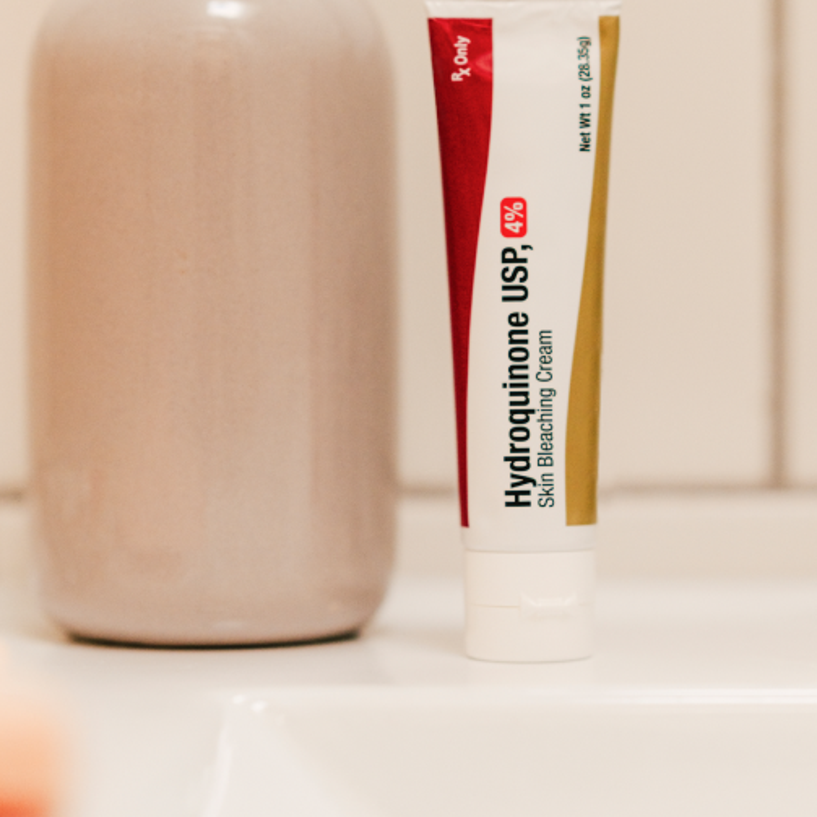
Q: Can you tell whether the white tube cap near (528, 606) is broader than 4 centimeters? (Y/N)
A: N
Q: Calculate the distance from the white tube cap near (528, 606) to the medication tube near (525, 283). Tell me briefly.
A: roughly 5.6 centimeters
